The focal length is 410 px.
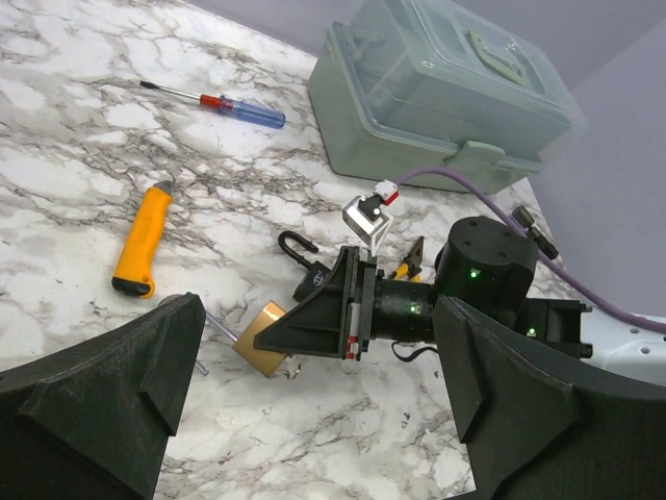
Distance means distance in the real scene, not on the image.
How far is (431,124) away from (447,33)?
4.60 inches

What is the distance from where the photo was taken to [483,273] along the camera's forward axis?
0.304 meters

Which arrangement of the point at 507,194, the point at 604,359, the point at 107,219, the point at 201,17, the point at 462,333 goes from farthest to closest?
1. the point at 507,194
2. the point at 201,17
3. the point at 107,219
4. the point at 604,359
5. the point at 462,333

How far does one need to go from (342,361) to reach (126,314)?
0.236 metres

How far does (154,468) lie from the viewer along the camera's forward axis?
113mm

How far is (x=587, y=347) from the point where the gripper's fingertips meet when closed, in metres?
0.268

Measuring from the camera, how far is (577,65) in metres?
0.847

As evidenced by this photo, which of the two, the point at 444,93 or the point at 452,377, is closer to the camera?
the point at 452,377

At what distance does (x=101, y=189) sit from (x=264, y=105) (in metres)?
0.276

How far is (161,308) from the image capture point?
126 mm

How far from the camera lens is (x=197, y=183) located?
0.482m

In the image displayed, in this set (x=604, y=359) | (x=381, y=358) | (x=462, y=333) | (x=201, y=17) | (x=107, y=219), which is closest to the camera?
(x=462, y=333)

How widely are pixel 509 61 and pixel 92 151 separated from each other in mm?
577

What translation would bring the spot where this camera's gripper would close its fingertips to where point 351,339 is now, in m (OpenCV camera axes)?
(0.019, 0.054, 0.204)

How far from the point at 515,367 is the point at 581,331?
0.292m

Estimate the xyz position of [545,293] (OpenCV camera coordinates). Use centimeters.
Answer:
(39.9, 7.3, 77.3)

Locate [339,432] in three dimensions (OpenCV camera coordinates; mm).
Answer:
(3, 189, 434)

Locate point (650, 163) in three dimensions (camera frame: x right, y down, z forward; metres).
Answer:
(0.598, -0.175, 0.767)

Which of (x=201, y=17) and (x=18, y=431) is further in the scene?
(x=201, y=17)

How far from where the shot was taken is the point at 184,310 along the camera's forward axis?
135 millimetres

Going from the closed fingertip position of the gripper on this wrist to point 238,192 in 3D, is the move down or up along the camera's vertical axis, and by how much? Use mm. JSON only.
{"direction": "up", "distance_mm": 97}

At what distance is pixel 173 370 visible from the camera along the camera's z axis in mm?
125

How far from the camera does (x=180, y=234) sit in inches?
17.38

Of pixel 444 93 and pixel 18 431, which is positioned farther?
pixel 444 93

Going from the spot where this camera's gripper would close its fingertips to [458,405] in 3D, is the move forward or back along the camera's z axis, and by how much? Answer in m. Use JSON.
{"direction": "back", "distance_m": 0.021}

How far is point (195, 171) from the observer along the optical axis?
0.488 m

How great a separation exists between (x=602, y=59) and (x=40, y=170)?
3.317 ft
